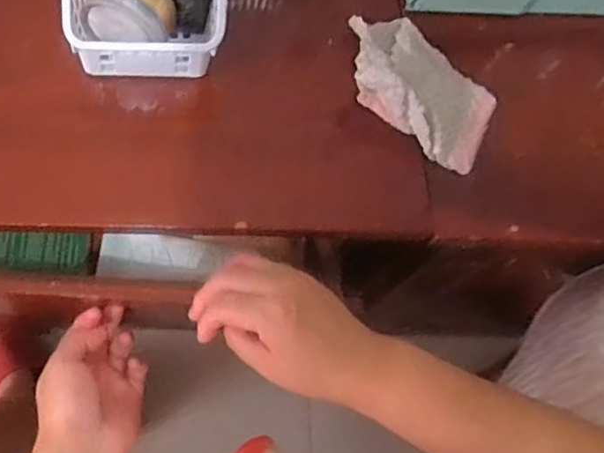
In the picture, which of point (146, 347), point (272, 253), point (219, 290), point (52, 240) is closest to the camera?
point (219, 290)

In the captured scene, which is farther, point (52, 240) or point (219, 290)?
point (52, 240)

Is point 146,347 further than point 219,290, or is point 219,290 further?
point 146,347

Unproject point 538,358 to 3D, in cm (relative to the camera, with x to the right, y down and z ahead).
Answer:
(19.0, 10.8, 60.4)

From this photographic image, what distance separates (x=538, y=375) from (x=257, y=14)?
44.4 cm

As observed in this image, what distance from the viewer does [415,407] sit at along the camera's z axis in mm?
441

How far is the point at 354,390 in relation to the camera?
1.453ft

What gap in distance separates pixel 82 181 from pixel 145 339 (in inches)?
16.44

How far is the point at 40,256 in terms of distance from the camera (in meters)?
0.53

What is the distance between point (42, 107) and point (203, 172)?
5.63 inches

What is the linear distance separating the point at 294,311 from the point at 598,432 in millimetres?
188

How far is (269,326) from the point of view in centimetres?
43.4

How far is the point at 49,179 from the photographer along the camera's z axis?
0.49 m

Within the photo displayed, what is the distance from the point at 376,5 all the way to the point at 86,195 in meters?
0.33

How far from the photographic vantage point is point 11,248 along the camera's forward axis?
0.53 meters

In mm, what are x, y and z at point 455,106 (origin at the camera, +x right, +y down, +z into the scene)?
(116, -97, 544)

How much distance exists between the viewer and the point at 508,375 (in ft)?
2.08

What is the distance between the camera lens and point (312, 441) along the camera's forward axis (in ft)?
2.93

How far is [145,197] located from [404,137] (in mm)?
212

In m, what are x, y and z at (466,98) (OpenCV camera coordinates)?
(0.127, -0.105, 0.555)

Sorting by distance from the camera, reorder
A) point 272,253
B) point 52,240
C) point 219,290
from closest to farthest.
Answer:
point 219,290, point 52,240, point 272,253

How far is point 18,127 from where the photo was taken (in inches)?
19.55

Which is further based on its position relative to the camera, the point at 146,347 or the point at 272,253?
the point at 146,347
